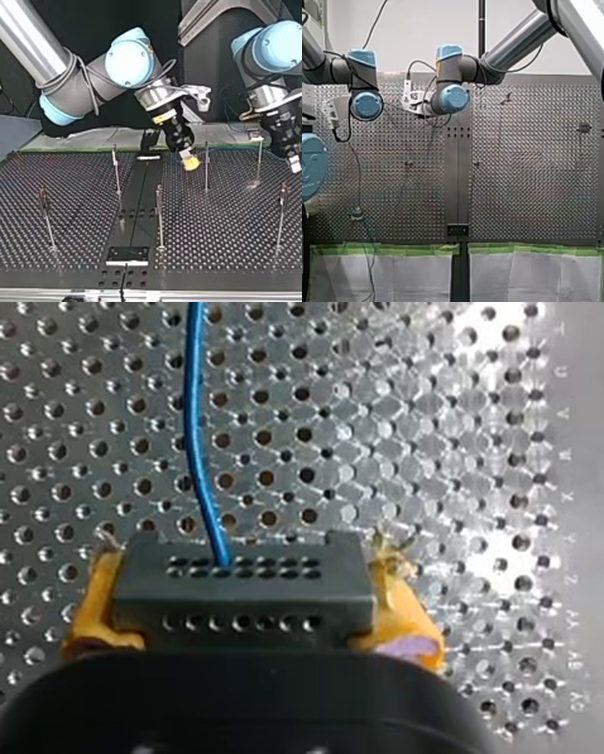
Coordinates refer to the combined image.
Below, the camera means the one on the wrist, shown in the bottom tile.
How far is the surface at <53, 439> from me, looking through this camera?
(A) 33.7 cm
(B) 48.8 cm
(A)
Please report the distance between the lens and the surface at <27, 328>.
(A) 6.9 cm
(B) 33.4 cm
(C) 11.7 cm
(D) 19.8 cm
(B)
Distance of the surface at <104, 463> from the lens?
(A) 33.9 cm
(B) 20.5 cm
(A)
Range to the surface at <491, 540>?
(A) 35.1 cm
(B) 17.0 cm
(C) 72.4 cm
(D) 149.1 cm
(A)
What distance is the surface at <405, 390> from the camera at?
(A) 34.6 cm
(B) 56.6 cm
(C) 92.4 cm
(D) 150.9 cm
(A)
Can you tell how far the surface at <6, 599> is from the camera?
(A) 33.9 cm
(B) 73.0 cm
(A)
